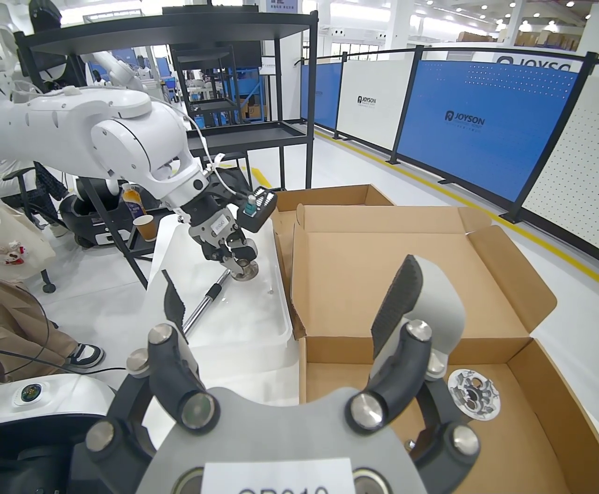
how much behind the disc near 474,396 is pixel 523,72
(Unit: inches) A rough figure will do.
Taking the disc near 474,396 as the reference, pixel 523,72 is farther away by 41 inches.
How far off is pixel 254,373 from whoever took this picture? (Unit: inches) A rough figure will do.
The camera sees pixel 254,373 at a depth of 13 inches.
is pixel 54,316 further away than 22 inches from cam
Yes.
